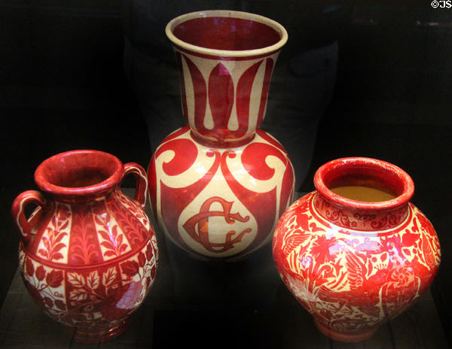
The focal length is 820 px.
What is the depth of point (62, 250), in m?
1.012
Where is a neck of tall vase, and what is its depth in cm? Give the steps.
Location: (224, 72)
Edges: (223, 146), (226, 10)
Size in pixels = sqrt((226 - 223)**2 + (146 - 10)**2) = 136 px
Actual size ~ 18.5 cm
Depth = focal length * actual size / size in pixels = 820 * 18.5 / 136 = 111.5 cm
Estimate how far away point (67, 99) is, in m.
1.239
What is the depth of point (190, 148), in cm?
115.8
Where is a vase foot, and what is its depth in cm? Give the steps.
Location: (97, 332)
Edges: (67, 335), (126, 329)
Size in pixels = sqrt((126 - 67)**2 + (335 - 329)**2) = 59 px
Actual size ~ 8.1 cm
Depth = focal length * actual size / size in pixels = 820 * 8.1 / 59 = 112.6 cm
